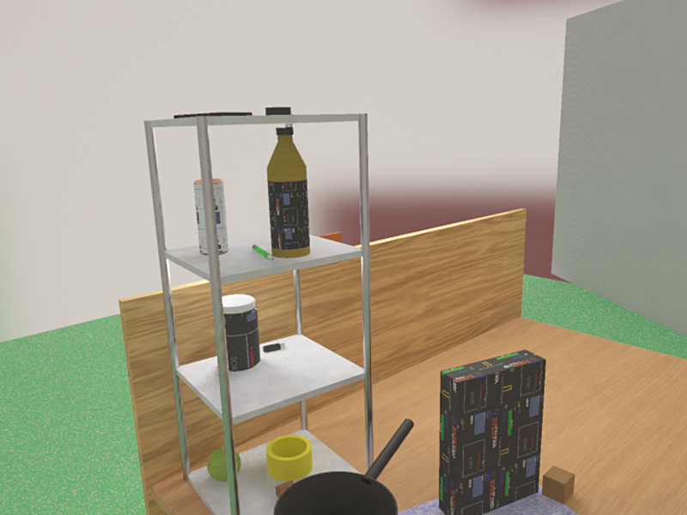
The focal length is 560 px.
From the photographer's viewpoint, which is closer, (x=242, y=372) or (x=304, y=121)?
(x=304, y=121)

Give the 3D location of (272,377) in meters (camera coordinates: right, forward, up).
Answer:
(-0.135, 1.059, -0.228)

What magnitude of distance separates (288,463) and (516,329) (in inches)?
43.67

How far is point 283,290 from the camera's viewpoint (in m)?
1.306

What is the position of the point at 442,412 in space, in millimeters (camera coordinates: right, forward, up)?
(179, 1004, -280)

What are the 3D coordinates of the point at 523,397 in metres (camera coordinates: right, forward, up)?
(0.331, 1.023, -0.258)

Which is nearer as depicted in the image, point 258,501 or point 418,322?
point 258,501

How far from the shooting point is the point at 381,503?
959 millimetres

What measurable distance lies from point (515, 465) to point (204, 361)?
0.640 m

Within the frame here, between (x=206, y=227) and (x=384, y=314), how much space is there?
0.821 metres

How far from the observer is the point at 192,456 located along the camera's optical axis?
47.53 inches

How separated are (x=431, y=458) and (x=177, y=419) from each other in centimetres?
54.8

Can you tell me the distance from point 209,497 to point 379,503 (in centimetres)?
35.1

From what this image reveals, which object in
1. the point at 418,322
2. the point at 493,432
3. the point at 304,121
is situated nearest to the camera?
the point at 304,121

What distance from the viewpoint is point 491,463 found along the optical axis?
1021 millimetres

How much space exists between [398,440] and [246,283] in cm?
46.6

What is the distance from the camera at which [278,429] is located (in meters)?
1.353

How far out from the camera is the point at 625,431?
1300 millimetres

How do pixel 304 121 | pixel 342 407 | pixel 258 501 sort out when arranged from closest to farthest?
pixel 304 121, pixel 258 501, pixel 342 407

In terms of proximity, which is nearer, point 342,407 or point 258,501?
point 258,501

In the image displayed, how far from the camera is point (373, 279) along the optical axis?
1.506m

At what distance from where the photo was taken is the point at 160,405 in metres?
1.136

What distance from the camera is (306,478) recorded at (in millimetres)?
975
